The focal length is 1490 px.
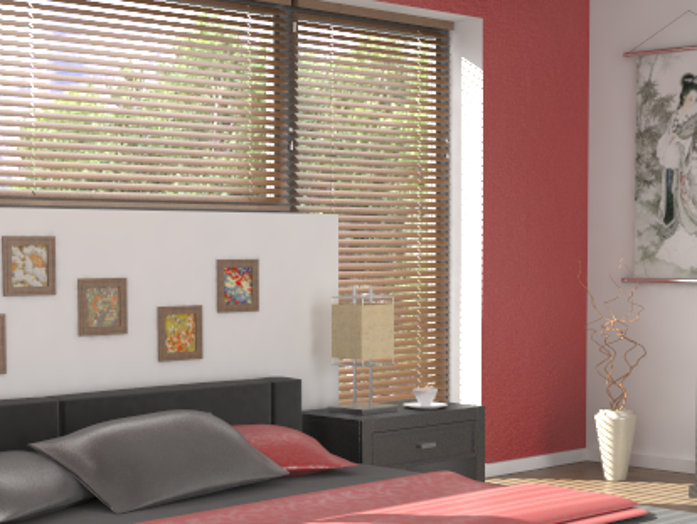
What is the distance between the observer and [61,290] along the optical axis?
16.9 ft

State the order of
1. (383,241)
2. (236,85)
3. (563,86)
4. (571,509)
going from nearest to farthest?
1. (571,509)
2. (236,85)
3. (383,241)
4. (563,86)

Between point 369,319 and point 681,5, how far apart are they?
7.81 feet

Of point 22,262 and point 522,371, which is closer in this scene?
point 22,262

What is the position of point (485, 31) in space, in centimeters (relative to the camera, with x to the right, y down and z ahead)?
(63, -105, 684)

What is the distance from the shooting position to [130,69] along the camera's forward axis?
5.78 metres

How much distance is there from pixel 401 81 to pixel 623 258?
1423 mm

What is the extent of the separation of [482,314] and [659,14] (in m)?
1.66

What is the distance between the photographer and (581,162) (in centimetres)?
735

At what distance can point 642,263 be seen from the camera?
714 centimetres

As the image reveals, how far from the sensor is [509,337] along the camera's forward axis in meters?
6.98

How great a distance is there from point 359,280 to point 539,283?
1.04 meters

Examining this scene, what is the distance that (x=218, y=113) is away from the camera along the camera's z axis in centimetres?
607

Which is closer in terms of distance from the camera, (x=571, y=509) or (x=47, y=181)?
(x=571, y=509)

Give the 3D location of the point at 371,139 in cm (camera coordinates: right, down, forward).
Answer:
(10, -54, 659)

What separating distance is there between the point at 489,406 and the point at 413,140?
1274mm

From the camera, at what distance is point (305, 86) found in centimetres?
640

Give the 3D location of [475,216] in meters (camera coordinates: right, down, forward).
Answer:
(0.59, -0.21, 6.87)

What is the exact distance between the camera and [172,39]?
5860 mm

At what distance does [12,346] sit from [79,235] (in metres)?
0.46

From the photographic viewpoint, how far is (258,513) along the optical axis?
408 cm

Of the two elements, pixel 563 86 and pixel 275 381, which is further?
pixel 563 86

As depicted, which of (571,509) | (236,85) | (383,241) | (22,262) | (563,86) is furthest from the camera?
(563,86)
